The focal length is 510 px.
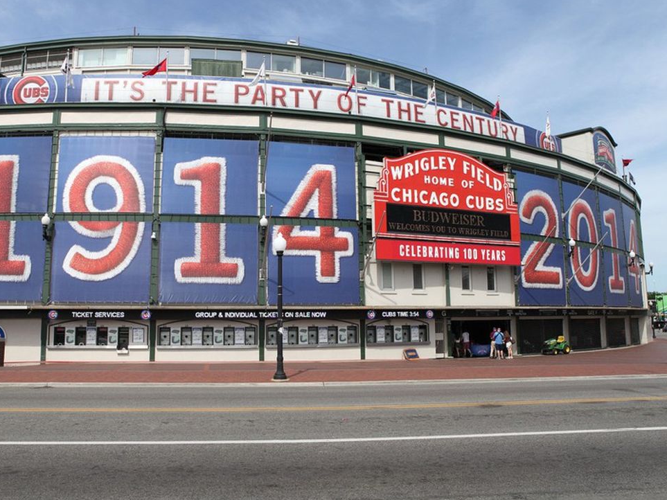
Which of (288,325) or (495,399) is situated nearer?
(495,399)

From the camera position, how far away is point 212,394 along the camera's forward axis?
49.9ft

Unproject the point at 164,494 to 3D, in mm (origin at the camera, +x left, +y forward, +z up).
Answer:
(2145, 6445, -3103)

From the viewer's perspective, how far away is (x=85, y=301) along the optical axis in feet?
83.4

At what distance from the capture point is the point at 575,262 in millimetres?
36841

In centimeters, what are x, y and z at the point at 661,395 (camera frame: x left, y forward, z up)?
(-926, 1525, -410)

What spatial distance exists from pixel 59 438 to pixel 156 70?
23.9m

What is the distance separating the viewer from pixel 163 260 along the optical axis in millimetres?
26193

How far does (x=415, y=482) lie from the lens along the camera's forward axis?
715cm

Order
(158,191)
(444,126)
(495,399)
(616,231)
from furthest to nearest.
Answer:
(616,231) > (444,126) > (158,191) > (495,399)

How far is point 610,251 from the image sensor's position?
135 ft

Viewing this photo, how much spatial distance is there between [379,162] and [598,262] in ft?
64.0

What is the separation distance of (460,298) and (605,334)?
16.2 metres

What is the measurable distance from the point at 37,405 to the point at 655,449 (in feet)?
43.7

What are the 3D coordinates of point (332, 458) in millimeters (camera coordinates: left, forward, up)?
(30, 8239, -3306)

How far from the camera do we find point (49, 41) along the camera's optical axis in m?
40.4

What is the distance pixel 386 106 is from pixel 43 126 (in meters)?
19.7

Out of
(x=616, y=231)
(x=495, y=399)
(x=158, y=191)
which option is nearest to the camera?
(x=495, y=399)

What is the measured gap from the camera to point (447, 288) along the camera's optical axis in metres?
30.5

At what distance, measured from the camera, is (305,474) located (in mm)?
7407

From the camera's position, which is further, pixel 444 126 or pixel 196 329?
pixel 444 126

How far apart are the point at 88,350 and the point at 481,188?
2397 cm

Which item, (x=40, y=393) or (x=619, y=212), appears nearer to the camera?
(x=40, y=393)
